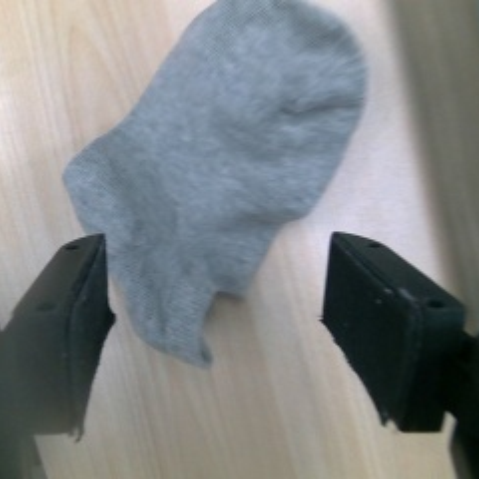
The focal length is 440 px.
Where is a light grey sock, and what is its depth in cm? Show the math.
Location: (210, 168)
Opposite edges: (134, 109), (297, 217)
Span in the image = sqrt((297 - 134)^2 + (217 - 109)^2) = 196 px
Actual span: about 7.7 cm
Depth = focal length * actual span / span in the image = 440 * 7.7 / 196 = 17.3 cm
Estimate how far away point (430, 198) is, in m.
0.161
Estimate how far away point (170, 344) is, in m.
0.151
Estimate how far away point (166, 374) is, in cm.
18.3
